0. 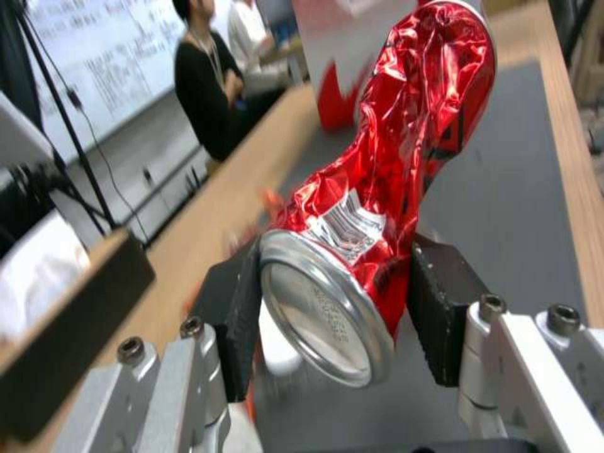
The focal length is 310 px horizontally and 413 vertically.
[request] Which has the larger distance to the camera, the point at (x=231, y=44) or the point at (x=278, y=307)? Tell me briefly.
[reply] the point at (x=231, y=44)
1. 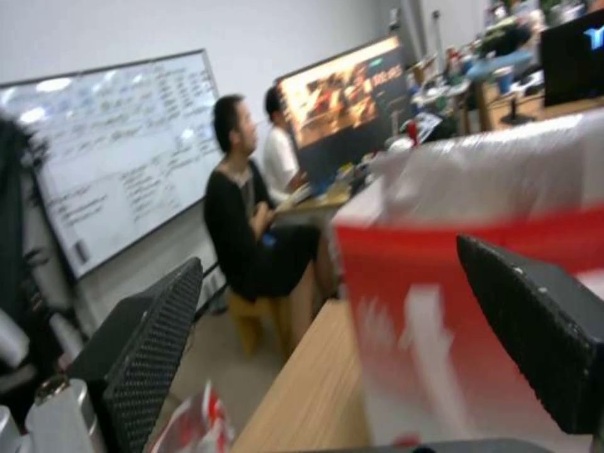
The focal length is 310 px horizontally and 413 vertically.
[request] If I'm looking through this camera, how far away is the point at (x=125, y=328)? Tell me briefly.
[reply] The depth is 3.2 inches.
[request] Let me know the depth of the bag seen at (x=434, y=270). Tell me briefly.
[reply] Roughly 10.0 inches.
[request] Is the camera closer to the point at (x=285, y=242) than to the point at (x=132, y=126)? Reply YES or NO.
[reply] YES
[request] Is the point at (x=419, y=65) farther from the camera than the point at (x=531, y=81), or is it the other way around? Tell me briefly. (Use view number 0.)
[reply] It's the point at (x=531, y=81).
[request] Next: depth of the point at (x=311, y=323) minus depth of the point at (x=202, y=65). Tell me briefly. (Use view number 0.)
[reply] About -68.2 inches.
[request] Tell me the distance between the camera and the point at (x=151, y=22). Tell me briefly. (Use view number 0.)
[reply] Close to 99.3 inches.
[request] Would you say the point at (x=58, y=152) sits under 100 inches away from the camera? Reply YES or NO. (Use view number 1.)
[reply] YES
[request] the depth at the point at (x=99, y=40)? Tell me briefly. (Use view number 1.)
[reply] About 83.8 inches from the camera.
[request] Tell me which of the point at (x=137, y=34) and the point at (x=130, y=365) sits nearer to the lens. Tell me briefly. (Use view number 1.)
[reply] the point at (x=130, y=365)
